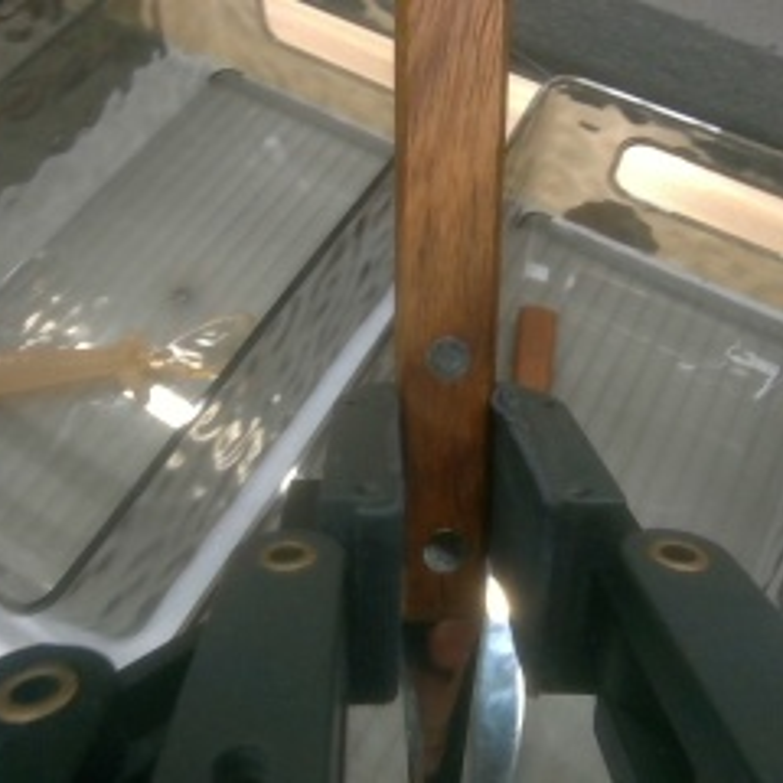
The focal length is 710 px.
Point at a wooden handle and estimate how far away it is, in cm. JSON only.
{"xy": [461, 223], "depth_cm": 8.3}
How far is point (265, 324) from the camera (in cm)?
22.4
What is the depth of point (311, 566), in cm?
6.6
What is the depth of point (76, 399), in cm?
29.5
